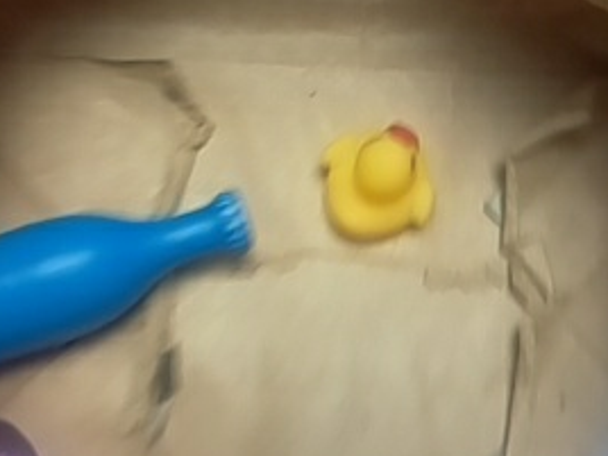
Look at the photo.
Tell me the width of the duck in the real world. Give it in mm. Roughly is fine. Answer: 32mm
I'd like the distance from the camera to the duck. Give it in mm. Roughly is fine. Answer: 216mm
